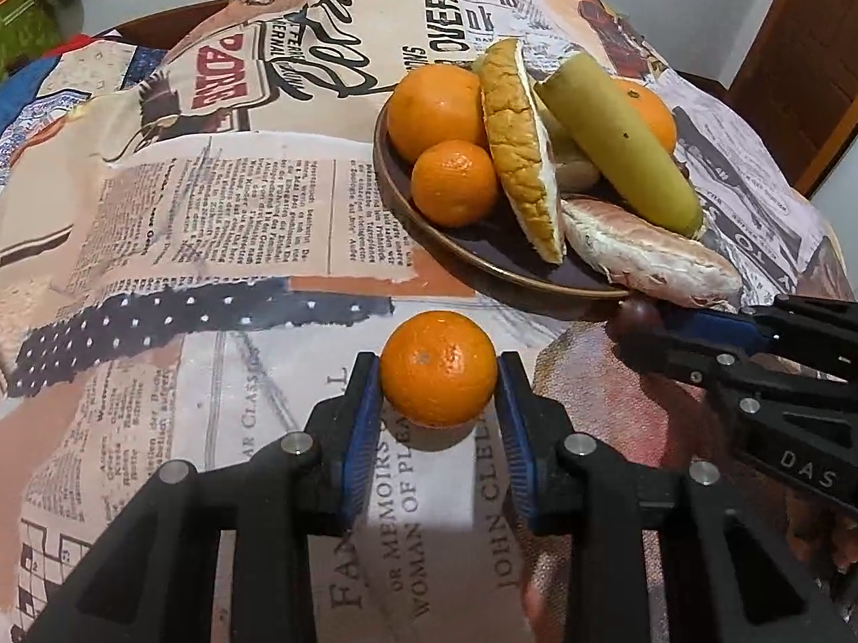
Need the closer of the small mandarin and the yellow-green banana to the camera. The small mandarin.
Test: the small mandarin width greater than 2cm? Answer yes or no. Yes.
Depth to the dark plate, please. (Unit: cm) 17.1cm.
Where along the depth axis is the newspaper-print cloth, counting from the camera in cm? 16.9cm.
